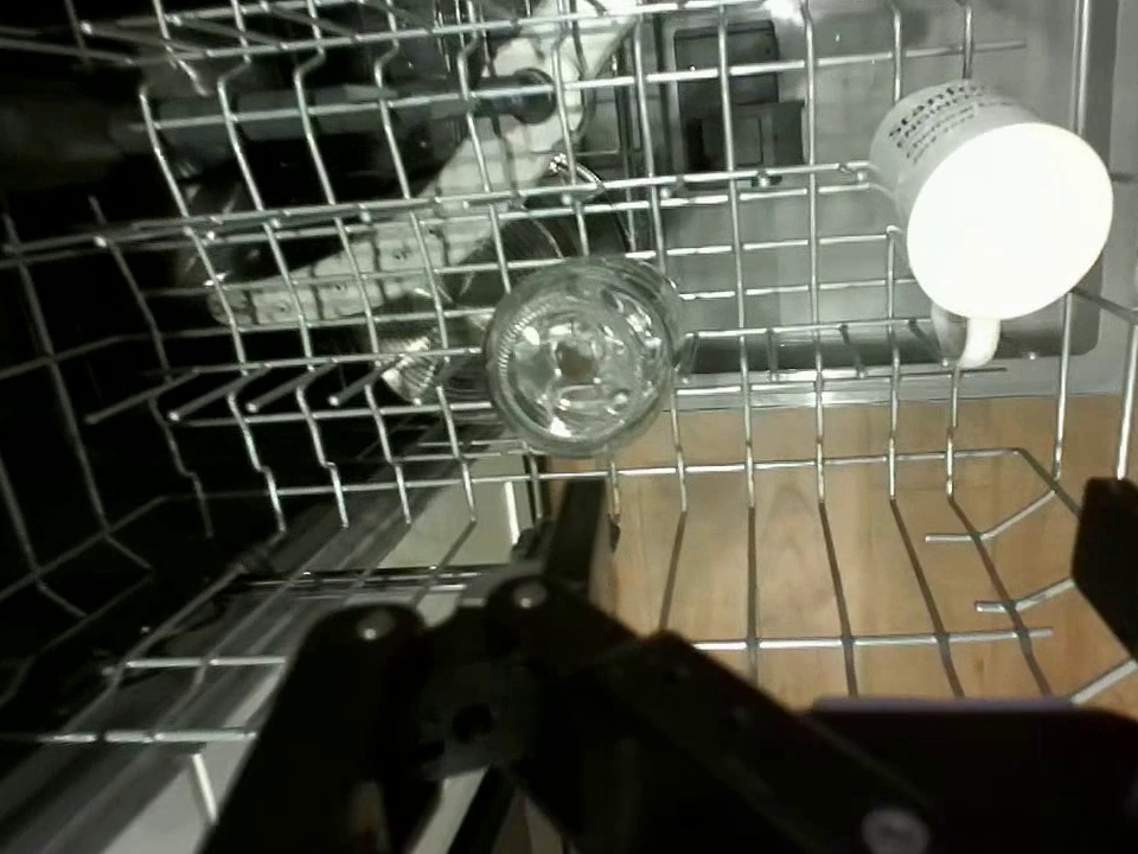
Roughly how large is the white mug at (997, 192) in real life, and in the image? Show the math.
Actual size ≈ 11.0 cm
Opposite edges: (953, 82), (1043, 306)
Apparent size = sqrt((1043 - 953)^2 + (306 - 82)^2) = 241 px
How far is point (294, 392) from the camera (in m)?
0.527
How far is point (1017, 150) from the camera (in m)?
0.333
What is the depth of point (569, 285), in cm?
33.3
